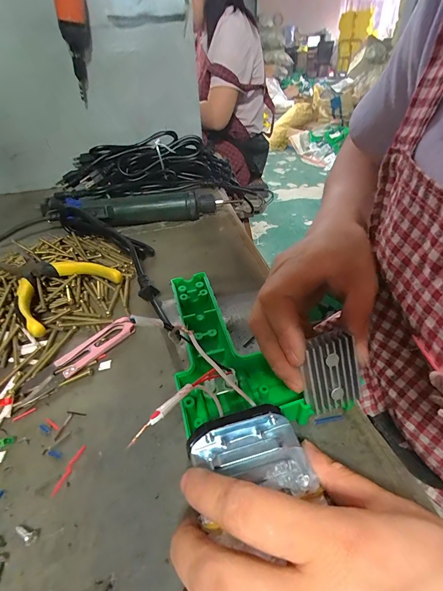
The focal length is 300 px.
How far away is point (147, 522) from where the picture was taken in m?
0.163

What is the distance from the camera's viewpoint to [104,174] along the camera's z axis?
54.8 cm

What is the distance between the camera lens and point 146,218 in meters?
0.451

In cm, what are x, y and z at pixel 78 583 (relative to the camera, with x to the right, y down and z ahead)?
(-6.9, 13.9, 14.6)

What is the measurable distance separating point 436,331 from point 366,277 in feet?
0.161

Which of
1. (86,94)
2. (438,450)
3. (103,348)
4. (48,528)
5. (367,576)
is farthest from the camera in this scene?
(86,94)

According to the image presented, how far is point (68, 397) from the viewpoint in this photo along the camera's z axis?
0.226 m

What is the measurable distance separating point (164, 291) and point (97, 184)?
348 mm

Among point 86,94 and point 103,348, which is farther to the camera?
point 86,94

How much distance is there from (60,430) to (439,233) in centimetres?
25.8

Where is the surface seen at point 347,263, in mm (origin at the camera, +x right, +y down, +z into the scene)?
(79, -20, 187)

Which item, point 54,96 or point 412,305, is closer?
point 412,305

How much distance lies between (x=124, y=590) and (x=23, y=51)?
53.5cm

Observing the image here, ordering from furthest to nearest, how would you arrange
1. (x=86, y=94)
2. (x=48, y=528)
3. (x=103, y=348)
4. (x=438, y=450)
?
(x=86, y=94)
(x=103, y=348)
(x=438, y=450)
(x=48, y=528)

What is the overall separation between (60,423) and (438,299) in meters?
0.245

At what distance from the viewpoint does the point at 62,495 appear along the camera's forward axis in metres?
0.176

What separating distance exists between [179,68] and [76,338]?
606 millimetres

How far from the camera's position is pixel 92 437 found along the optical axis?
199mm

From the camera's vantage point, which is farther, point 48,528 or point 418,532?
point 48,528

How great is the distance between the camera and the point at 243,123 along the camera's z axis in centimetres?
101.1

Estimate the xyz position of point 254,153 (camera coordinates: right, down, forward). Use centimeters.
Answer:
(12.5, -53.4, 112.7)

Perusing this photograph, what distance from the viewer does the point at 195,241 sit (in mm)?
411

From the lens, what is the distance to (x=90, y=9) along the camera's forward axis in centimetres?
45.2
